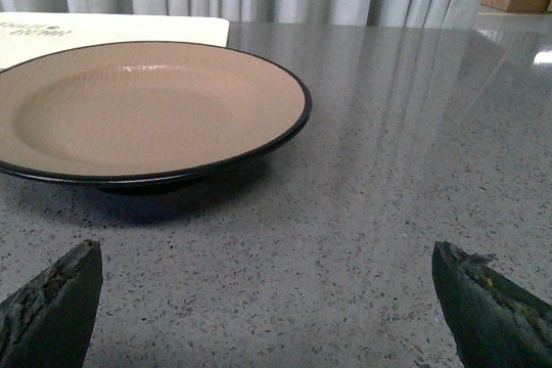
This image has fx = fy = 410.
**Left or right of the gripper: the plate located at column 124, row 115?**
Left

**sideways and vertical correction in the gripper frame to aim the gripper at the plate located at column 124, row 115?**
Left: 8.4 cm, then down: 5.2 cm

